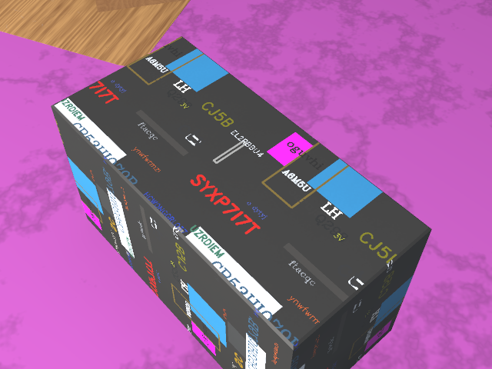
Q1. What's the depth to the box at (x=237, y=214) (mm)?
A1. 201 millimetres

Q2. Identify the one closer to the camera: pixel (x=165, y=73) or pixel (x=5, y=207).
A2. pixel (x=165, y=73)

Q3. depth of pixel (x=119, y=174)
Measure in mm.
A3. 212 millimetres

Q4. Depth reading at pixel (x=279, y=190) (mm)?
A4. 207 millimetres

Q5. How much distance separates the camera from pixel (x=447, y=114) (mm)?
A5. 329 millimetres

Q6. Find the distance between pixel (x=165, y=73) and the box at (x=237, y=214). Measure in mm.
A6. 71 millimetres

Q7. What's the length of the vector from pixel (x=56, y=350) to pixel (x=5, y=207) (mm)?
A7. 77 millimetres

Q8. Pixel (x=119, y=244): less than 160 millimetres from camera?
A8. no

